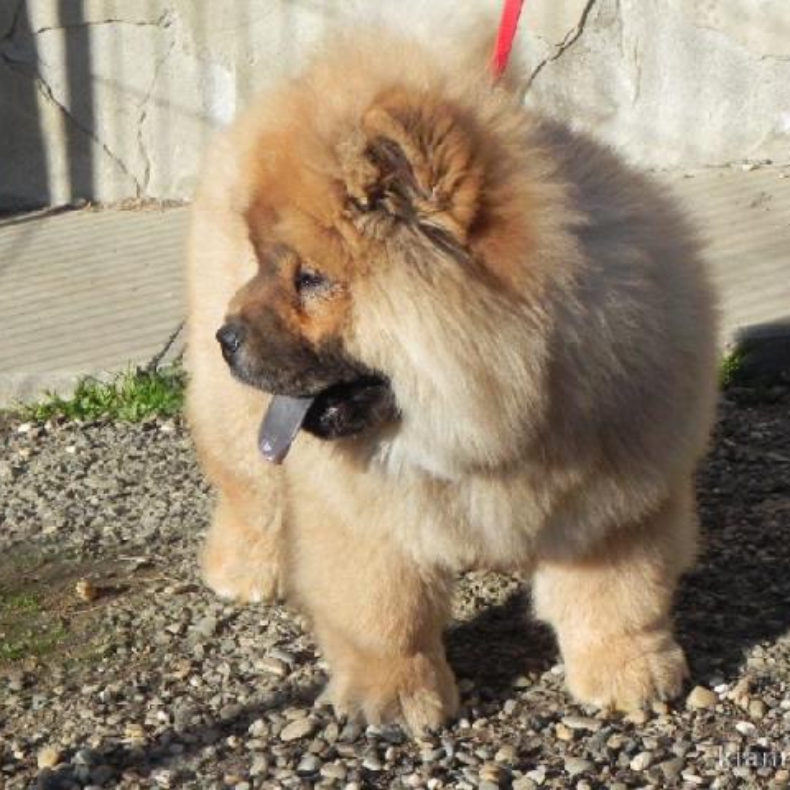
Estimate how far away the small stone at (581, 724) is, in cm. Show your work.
Edges: (560, 720), (601, 725)
Physical size ≈ 7.7 cm
Size in pixels = √((601 - 560)² + (725 - 720)²) = 41 px
Focal length ≈ 1520 px
Distance = focal length · physical size / size in pixels = 1520 · 7.7 / 41 = 285.5 cm
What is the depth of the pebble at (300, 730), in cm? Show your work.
Edges: (279, 735), (316, 723)
Physical size ≈ 7.5 cm
Size in pixels = √((316 - 279)² + (735 - 723)²) = 39 px
Distance = focal length · physical size / size in pixels = 1520 · 7.5 / 39 = 292.3 cm
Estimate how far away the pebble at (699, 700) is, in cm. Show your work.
Edges: (685, 698), (718, 698)
Physical size ≈ 6.2 cm
Size in pixels = 718 - 685 = 33 px
Distance = focal length · physical size / size in pixels = 1520 · 6.2 / 33 = 285.6 cm
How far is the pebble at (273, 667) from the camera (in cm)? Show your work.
Edges: (255, 661), (288, 673)
Physical size ≈ 7.2 cm
Size in pixels = √((288 - 255)² + (673 - 661)²) = 35 px
Distance = focal length · physical size / size in pixels = 1520 · 7.2 / 35 = 312.7 cm
